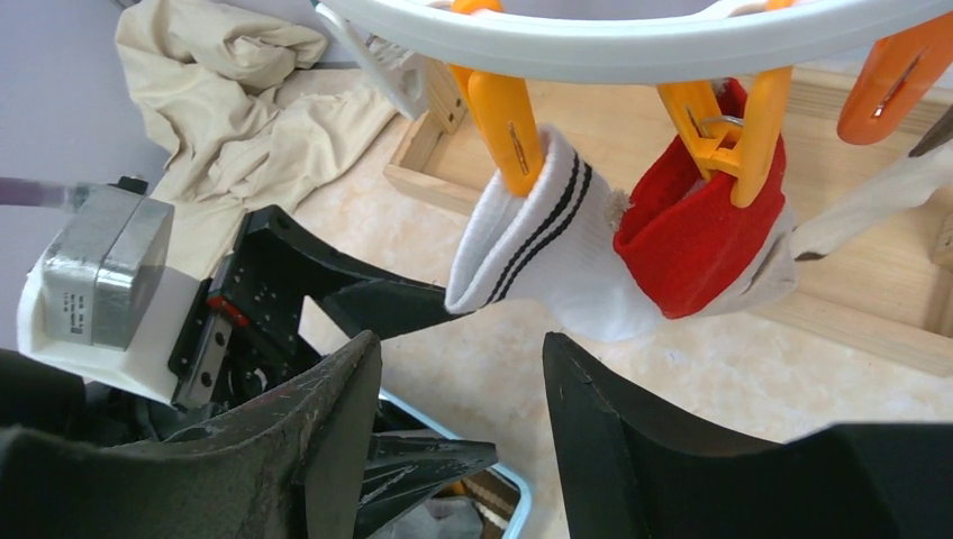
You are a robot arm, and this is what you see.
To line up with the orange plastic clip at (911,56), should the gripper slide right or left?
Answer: right
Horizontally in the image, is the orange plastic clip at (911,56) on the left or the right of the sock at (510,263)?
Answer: right
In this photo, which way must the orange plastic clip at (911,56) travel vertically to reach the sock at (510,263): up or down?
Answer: down
